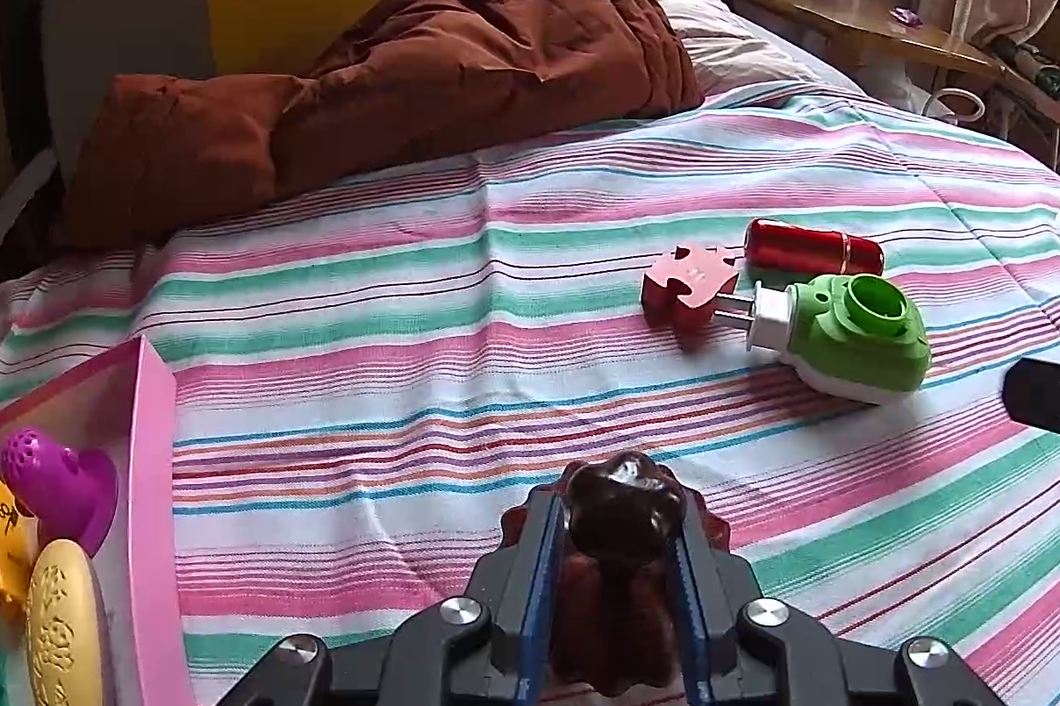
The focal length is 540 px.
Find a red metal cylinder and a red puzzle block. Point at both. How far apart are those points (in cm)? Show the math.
Red metal cylinder: pixel (772, 244), depth: about 25.0 cm
Red puzzle block: pixel (684, 280), depth: about 23.0 cm
Difference across the image: about 5.2 cm
Depth difference = 25.0 - 23.0 = 2.0 cm
Total distance = sqrt(difference across the image^2 + depth difference^2) = sqrt(5.2^2 + 2.0^2) = 5.6 cm
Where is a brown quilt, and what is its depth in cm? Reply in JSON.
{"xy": [533, 26], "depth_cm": 34.0}
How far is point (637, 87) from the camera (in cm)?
35.6
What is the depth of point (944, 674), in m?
0.056
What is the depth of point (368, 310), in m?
0.221
